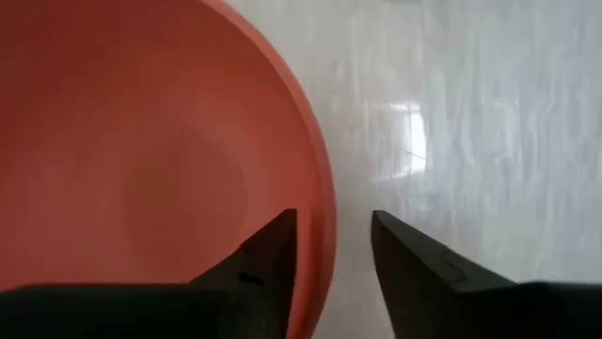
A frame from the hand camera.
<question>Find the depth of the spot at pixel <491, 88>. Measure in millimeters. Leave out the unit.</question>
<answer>175</answer>
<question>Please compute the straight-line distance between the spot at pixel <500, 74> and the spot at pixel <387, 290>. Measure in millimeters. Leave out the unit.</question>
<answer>155</answer>
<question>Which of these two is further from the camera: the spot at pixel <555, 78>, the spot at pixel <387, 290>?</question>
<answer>spot at pixel <555, 78></answer>
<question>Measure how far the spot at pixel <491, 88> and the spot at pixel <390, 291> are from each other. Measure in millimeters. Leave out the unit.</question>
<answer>148</answer>
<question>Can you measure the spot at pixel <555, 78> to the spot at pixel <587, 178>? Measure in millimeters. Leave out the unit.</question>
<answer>58</answer>
